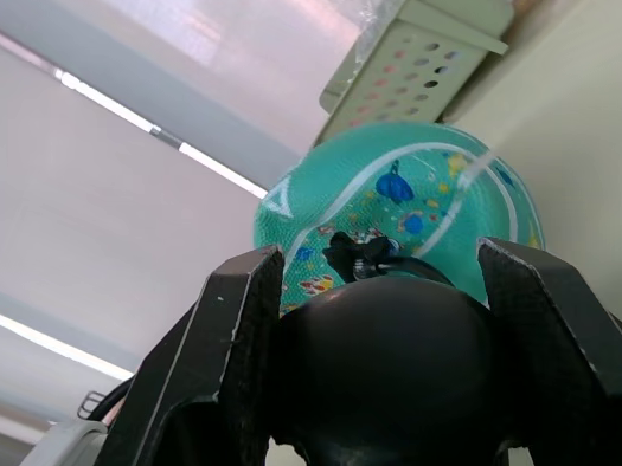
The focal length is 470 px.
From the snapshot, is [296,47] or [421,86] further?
[296,47]

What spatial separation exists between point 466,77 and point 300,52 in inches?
17.00

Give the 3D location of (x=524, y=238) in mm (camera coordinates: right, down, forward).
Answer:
(98, 2, 206)

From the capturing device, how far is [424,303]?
7.8cm

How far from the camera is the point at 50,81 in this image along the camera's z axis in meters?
1.065

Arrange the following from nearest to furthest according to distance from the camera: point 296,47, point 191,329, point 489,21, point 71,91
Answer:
point 191,329
point 489,21
point 296,47
point 71,91

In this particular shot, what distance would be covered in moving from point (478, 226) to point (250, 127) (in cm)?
85.0

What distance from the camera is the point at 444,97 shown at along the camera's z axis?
49.1 centimetres

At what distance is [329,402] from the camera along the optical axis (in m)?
0.068

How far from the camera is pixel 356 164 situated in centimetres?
23.7

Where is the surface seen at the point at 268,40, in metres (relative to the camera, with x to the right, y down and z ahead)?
(-0.077, -0.351, 0.839)

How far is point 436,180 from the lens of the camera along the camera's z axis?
21.2cm

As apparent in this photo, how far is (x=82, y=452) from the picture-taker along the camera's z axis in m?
0.149

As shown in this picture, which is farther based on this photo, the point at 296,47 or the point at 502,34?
the point at 296,47

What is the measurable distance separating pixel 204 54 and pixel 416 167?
810mm

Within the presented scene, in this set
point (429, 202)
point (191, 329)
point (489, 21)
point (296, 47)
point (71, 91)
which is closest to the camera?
point (191, 329)

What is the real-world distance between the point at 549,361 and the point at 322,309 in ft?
0.119

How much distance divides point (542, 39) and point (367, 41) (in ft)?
0.609

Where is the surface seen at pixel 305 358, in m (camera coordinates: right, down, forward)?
(-0.001, 0.020, 0.074)

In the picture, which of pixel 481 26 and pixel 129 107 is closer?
pixel 481 26

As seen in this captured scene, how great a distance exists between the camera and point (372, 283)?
0.085 meters

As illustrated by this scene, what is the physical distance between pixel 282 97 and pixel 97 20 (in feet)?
1.358

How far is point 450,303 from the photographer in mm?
79
